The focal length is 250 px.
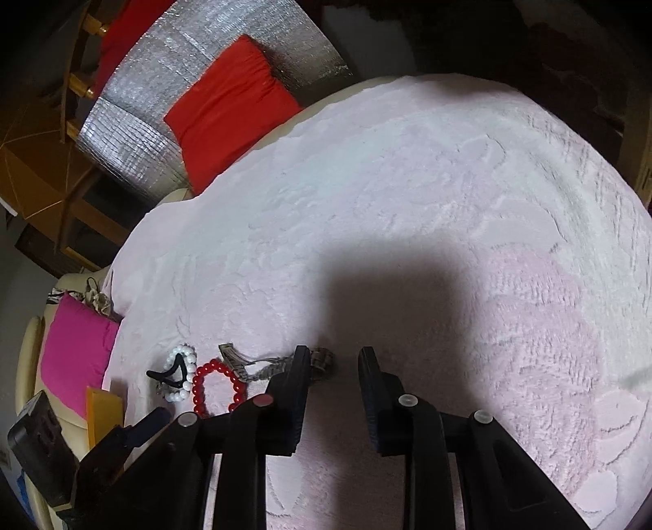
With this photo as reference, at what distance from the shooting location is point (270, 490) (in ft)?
0.382

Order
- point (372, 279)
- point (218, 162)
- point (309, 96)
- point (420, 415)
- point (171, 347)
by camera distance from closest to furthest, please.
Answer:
point (420, 415), point (372, 279), point (171, 347), point (218, 162), point (309, 96)

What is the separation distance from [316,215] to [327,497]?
20.1cm

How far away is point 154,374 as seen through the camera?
0.663 feet

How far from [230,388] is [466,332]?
0.543ft

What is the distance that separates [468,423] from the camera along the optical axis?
6.6cm

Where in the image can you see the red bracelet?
(215, 387)

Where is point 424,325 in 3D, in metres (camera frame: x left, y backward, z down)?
(-0.047, -0.119, 0.019)

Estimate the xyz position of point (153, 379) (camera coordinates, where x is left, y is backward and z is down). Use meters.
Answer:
(0.227, -0.247, 0.119)

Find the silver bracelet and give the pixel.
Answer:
(322,363)

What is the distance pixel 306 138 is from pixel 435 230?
0.797 feet

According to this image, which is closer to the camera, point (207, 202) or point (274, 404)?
point (274, 404)

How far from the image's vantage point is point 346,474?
10.3 cm

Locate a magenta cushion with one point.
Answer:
(77, 351)

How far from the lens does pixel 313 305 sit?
16.3 centimetres

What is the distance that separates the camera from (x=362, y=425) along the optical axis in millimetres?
113

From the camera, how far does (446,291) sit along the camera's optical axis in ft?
0.392

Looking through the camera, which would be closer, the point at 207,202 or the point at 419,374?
the point at 419,374

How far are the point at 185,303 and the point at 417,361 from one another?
10.56 inches

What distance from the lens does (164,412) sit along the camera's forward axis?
0.176m
